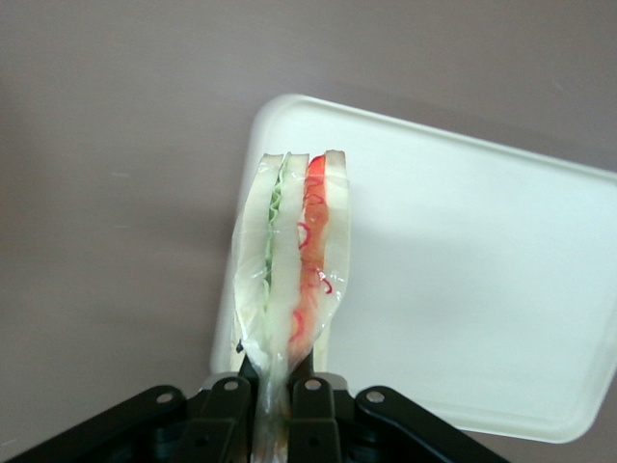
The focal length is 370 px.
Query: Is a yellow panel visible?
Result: Nope.
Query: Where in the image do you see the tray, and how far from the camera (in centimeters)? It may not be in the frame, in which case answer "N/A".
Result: (462, 289), 34 centimeters
